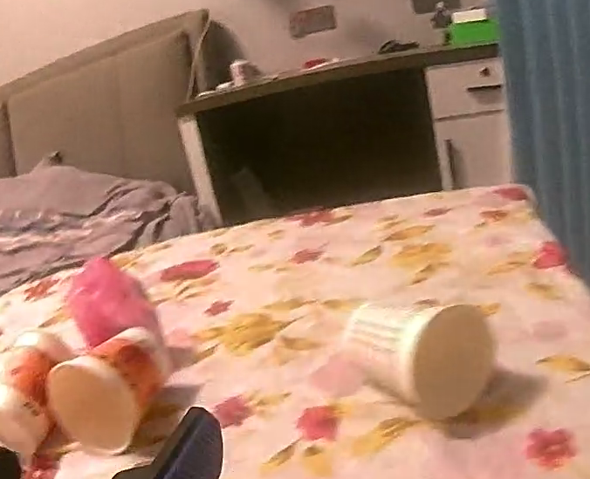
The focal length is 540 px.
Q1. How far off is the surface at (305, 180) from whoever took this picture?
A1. 1.82 m

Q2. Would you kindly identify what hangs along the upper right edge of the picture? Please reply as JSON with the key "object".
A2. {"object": "blue curtain"}

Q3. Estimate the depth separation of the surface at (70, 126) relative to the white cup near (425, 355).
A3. 1.66 m

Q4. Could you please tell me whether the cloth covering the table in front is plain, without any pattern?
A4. No, the cloth has a floral pattern.

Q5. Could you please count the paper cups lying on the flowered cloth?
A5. There are three paper cups lying on the cloth.

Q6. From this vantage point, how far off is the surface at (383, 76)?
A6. 1.55 m

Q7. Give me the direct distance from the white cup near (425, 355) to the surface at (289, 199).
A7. 1.60 m

